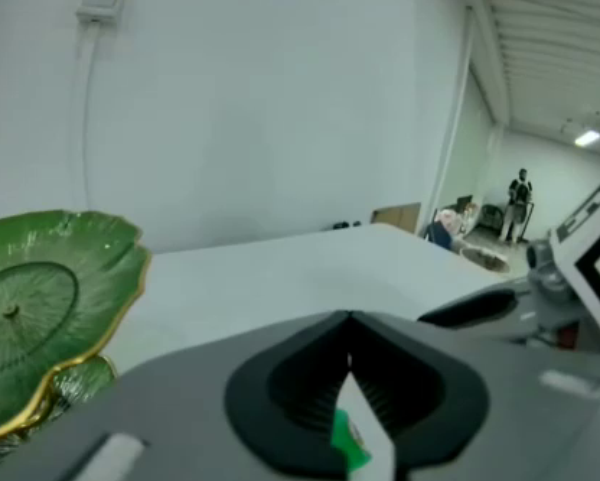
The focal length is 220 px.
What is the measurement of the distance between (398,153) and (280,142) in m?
0.702

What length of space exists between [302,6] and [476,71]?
2878 mm

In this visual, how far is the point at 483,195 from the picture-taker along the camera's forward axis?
3.596 meters

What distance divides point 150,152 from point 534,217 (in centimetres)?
567.1

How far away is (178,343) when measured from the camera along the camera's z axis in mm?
269

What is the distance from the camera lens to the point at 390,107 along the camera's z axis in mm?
796

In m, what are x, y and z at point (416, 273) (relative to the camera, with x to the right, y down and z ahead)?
(0.266, 0.084, 0.463)

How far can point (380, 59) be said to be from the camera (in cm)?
64.2

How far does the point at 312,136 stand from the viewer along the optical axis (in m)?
0.641

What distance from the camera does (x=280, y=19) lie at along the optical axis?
40.6 cm

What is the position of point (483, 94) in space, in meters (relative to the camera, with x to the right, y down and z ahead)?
(2.721, -2.166, 2.089)

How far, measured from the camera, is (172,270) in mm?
401

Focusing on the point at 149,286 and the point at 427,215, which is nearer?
the point at 149,286

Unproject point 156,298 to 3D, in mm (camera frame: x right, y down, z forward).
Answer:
(-230, 96, 332)

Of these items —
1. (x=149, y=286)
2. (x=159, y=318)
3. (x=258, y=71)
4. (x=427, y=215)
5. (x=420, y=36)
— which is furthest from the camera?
(x=427, y=215)

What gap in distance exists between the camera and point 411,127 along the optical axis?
961 mm

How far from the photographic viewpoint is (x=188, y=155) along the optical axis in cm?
47.1

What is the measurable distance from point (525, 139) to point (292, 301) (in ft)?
18.246

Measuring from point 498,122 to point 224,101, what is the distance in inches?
205.57

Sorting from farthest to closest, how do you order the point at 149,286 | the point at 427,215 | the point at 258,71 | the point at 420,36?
the point at 427,215 > the point at 420,36 > the point at 258,71 > the point at 149,286

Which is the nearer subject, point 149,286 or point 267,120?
point 149,286

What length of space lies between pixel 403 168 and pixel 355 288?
0.934 meters

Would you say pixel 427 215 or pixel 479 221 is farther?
pixel 479 221
